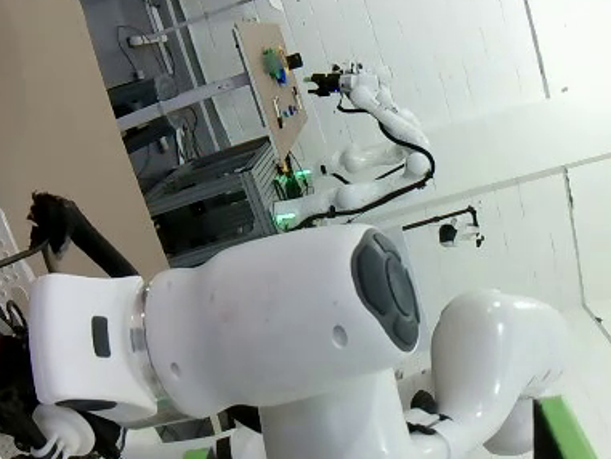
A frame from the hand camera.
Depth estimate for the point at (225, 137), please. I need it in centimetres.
about 392.8cm
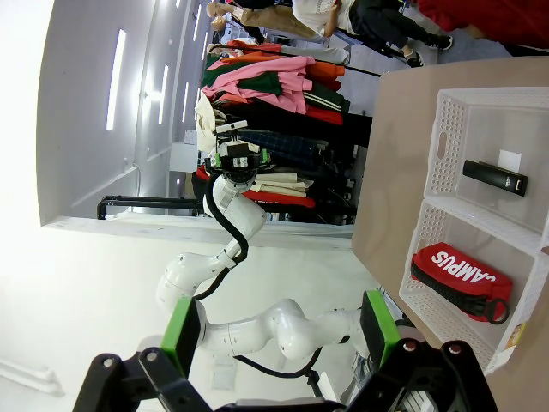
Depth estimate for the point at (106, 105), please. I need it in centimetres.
about 269.2cm
